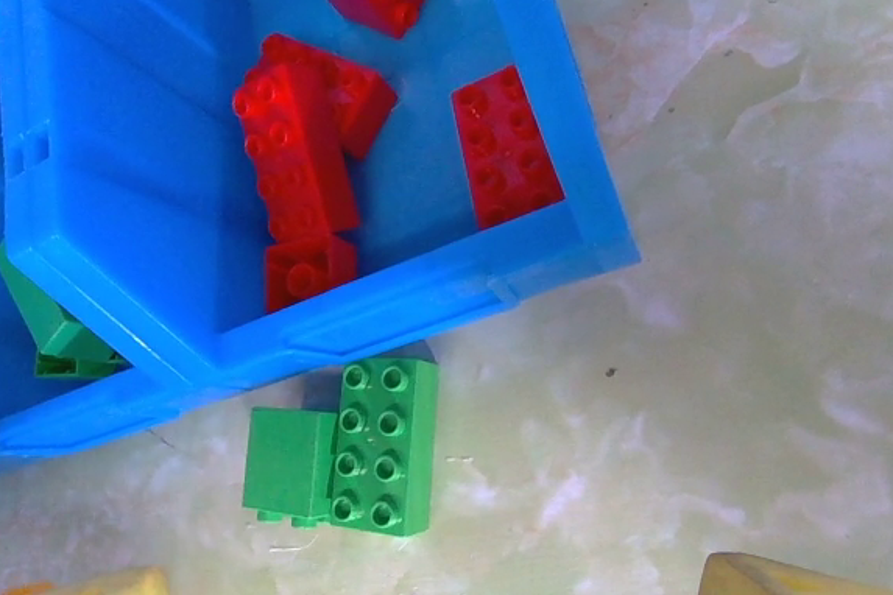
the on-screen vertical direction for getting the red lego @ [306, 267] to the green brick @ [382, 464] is down
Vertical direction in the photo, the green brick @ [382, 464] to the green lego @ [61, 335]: up.
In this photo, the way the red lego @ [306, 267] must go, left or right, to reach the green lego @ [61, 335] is left.
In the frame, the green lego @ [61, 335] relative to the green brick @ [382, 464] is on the left.
